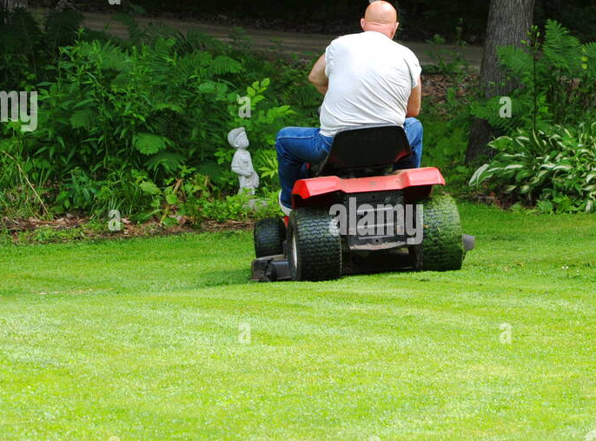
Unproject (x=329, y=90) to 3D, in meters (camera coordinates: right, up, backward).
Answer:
(0.21, 0.86, -18.17)

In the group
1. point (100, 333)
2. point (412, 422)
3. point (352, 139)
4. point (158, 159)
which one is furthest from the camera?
point (158, 159)

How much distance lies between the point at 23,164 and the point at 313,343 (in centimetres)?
1483

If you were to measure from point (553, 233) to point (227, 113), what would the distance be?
5.31 m

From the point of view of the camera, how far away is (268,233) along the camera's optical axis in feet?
65.4

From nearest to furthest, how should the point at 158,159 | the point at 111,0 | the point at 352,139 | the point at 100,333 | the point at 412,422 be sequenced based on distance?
the point at 412,422
the point at 100,333
the point at 352,139
the point at 158,159
the point at 111,0

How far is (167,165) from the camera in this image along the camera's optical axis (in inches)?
1103

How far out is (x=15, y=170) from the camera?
28231mm

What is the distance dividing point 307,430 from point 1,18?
21.9 metres

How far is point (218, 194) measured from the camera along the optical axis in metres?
28.4

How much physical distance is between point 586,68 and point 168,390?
18271 mm

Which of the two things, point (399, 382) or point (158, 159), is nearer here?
point (399, 382)

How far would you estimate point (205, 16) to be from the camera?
55645 millimetres

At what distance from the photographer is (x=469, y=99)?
1289 inches

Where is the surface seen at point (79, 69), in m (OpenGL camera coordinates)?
(-2.32, 1.61, -29.14)

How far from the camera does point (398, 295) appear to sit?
54.6 feet

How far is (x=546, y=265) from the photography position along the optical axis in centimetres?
1952

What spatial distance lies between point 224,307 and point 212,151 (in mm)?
12942

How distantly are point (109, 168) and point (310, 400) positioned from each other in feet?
55.5

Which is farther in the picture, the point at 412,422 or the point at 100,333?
the point at 100,333

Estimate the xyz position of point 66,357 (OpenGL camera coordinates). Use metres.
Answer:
(-1.09, -0.65, -12.92)

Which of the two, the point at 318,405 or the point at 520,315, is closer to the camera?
the point at 318,405

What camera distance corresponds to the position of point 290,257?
61.5 ft
